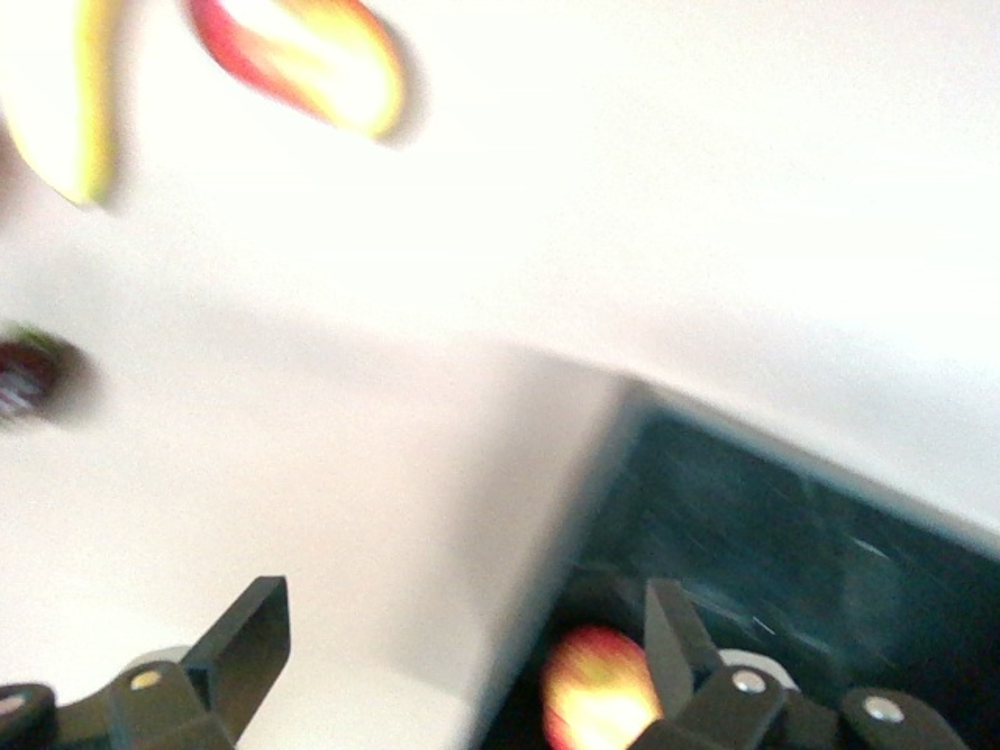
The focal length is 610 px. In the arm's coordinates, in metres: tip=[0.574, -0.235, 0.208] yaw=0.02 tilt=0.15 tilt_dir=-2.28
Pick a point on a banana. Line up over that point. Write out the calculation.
Banana: pixel (57, 105)
Spot straight below the gripper: (522, 414)
Error right in the image ~ -0.274 m
Error up in the image ~ 0.189 m
Image right, in the arm's axes = (cos(yaw), sin(yaw)) = (cos(0.02), sin(0.02)) = (1.000, 0.020)
Image up, in the arm's axes = (-sin(yaw), cos(yaw)) = (-0.020, 1.000)
Move = error right * image right + error up * image up = -0.274 * (1.000, 0.020) + 0.189 * (-0.020, 1.000) = (-0.278, 0.184) m
Goal = tip + move = (0.574, -0.235) + (-0.278, 0.184) = (0.296, -0.051) m
Length of the move = sqrt((-0.278)**2 + 0.184**2) = 0.333 m
Lined up before moving (within 0.02 m)? 0.333 >= 0.02, so no
